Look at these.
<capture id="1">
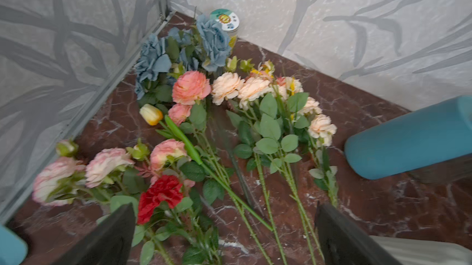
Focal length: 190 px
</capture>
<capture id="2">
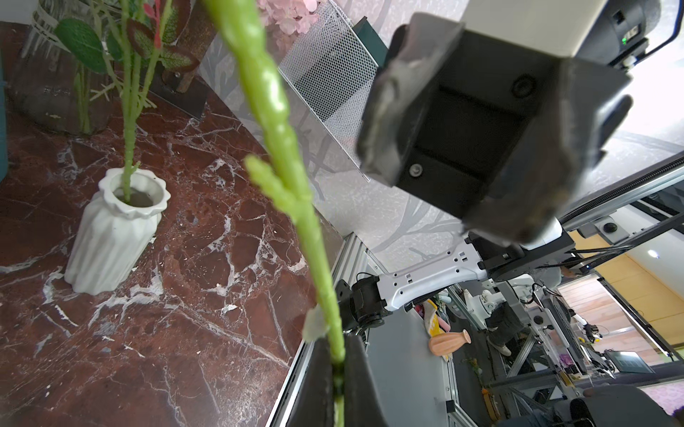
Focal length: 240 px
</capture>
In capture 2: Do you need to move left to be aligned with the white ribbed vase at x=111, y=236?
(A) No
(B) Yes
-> B
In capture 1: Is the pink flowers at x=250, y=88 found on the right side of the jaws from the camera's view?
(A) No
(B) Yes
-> B
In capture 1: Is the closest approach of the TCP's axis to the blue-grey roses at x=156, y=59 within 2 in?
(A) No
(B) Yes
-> A
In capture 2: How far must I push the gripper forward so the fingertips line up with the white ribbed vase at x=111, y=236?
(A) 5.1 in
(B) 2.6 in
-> A
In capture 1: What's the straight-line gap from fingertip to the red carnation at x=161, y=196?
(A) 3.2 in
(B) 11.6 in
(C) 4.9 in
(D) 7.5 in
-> D
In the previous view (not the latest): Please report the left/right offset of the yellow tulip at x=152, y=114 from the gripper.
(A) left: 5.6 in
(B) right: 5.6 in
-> A
